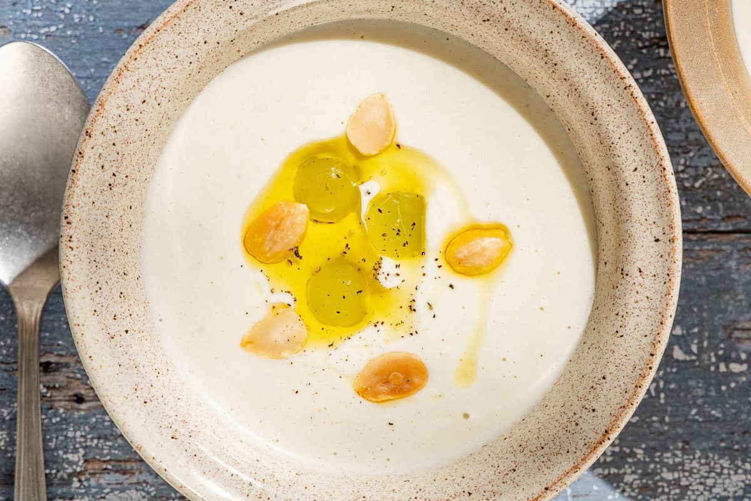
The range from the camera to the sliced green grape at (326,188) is 26.8 centimeters.
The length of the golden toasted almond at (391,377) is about 2.1 centimeters.
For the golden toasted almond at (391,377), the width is 1.3 centimeters.
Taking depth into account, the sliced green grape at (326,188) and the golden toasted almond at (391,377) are 5.5 centimeters apart.
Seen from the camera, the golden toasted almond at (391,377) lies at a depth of 27.1 centimeters.
